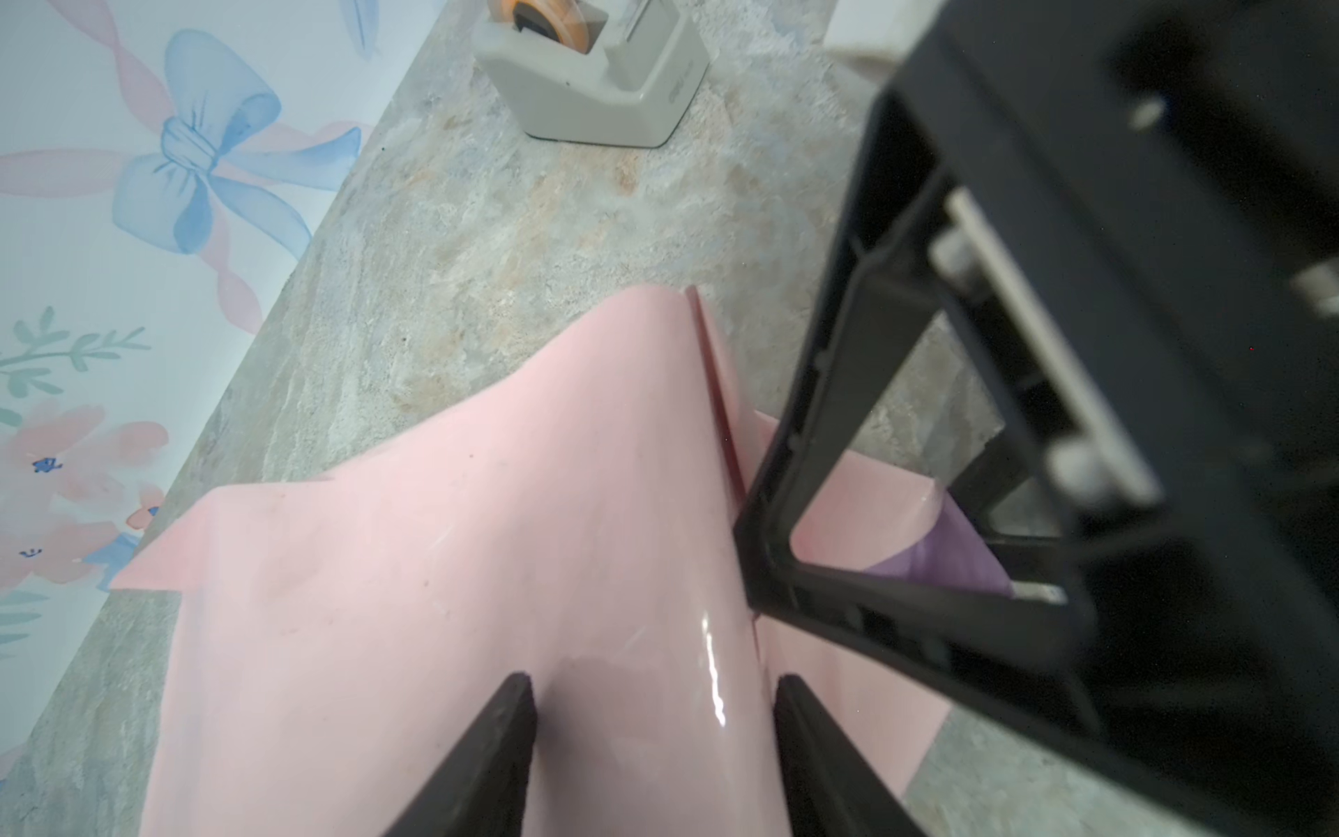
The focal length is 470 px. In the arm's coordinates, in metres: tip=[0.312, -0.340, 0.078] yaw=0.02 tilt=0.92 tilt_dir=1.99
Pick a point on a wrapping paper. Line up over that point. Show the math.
Wrapping paper: pixel (518, 538)
Where the gripper would land: (754, 661)
Gap right in the picture ~ -0.039 m
Gap up in the picture ~ 0.031 m
Picture right, in the arm's axes = (cos(yaw), sin(yaw)) = (cos(0.02), sin(0.02)) = (1.000, 0.020)
Picture up, in the arm's axes = (-sin(yaw), cos(yaw)) = (-0.020, 1.000)
Move = gap right * picture right + gap up * picture up = -0.039 * (1.000, 0.020) + 0.031 * (-0.020, 1.000) = (-0.040, 0.030) m
Target = tip + move = (0.312, -0.340) + (-0.040, 0.030) = (0.272, -0.310) m
Distance to move = sqrt((-0.040)**2 + 0.030**2) = 0.050 m
Already lined up (within 0.02 m)? 0.050 >= 0.02, so no
